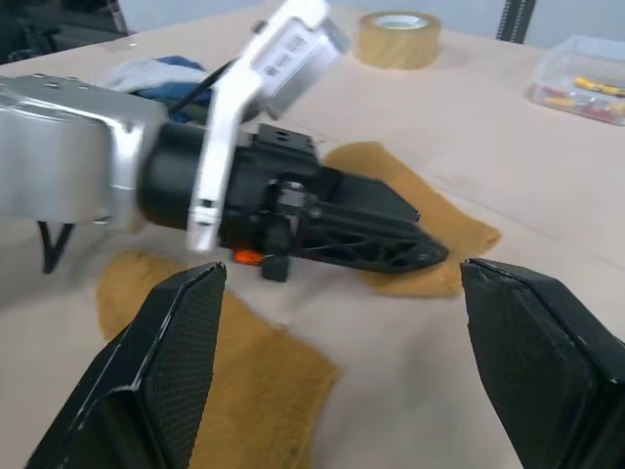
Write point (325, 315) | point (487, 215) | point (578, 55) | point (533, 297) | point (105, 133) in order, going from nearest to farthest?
1. point (533, 297)
2. point (105, 133)
3. point (325, 315)
4. point (487, 215)
5. point (578, 55)

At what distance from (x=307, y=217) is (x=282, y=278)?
1.35 inches

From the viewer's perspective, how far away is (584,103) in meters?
0.378

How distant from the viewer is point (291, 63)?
0.477ft

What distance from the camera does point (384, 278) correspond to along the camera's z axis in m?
0.213

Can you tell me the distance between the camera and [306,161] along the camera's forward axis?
172 mm

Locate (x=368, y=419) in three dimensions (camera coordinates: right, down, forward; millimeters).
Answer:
(26, 78, 160)

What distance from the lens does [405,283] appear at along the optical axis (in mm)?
208

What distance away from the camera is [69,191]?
0.143 m

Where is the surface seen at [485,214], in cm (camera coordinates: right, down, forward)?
(12.5, -1.4, 26.6)

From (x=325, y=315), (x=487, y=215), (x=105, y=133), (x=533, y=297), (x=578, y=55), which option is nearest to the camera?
(x=533, y=297)

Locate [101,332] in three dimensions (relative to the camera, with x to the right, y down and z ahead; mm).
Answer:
(-108, 51, 199)

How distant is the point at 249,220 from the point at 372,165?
0.163 m

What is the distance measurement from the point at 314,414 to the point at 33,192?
0.140 meters

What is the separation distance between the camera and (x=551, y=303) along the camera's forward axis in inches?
2.73

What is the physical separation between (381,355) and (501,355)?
110mm

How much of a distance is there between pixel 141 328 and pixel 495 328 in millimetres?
71

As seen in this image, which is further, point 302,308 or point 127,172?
point 302,308

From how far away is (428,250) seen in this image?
0.611ft

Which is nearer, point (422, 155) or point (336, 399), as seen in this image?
point (336, 399)

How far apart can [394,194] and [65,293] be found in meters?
0.195

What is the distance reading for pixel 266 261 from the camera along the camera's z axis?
6.83 inches

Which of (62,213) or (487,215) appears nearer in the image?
(62,213)
